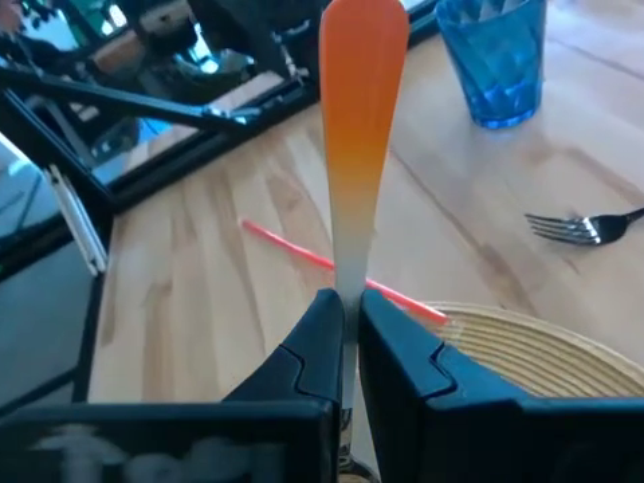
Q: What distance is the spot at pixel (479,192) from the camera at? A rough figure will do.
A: 38 cm.
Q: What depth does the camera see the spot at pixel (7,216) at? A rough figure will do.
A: Close to 314 cm.
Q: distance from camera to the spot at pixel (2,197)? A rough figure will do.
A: I'd estimate 345 cm.
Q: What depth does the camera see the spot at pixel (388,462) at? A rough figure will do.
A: Depth: 8 cm.
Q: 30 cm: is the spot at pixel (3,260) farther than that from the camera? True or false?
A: True
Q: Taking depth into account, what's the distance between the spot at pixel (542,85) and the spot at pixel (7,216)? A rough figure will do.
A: 371 cm or so.
